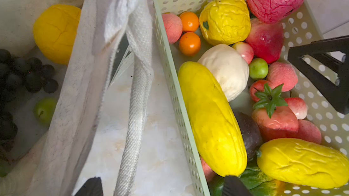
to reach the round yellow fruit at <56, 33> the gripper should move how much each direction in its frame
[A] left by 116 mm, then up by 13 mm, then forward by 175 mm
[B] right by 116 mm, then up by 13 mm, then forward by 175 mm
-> [A] left by 116 mm, then up by 13 mm, then forward by 175 mm
